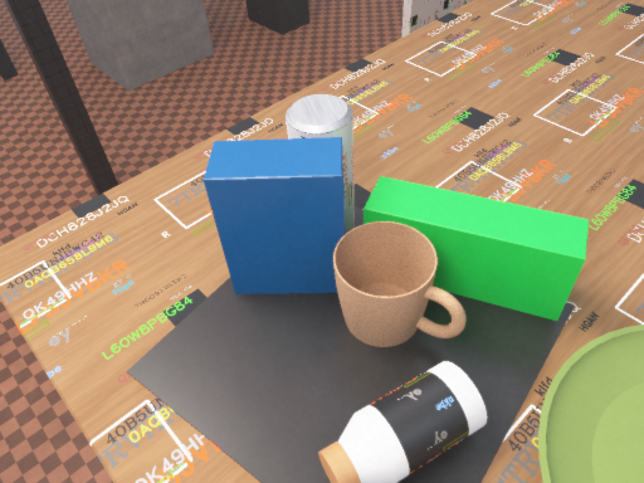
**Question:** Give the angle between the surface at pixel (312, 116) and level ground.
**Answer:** ~0°

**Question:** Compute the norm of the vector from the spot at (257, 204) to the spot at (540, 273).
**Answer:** ~21.7 centimetres

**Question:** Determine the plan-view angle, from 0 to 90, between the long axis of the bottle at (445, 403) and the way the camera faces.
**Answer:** ~63°

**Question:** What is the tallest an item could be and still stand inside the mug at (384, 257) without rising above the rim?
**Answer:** ~6.7 centimetres

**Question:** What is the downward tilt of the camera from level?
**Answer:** ~46°

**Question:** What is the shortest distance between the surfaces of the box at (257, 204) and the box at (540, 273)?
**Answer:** ~1.5 centimetres

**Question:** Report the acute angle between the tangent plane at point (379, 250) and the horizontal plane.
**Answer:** ~85°

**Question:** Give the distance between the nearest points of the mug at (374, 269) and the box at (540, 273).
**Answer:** ~0.4 centimetres

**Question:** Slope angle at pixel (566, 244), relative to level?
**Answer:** ~0°

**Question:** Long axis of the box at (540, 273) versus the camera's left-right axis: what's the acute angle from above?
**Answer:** ~22°

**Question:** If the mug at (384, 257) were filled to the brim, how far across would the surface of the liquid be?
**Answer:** ~7.3 centimetres

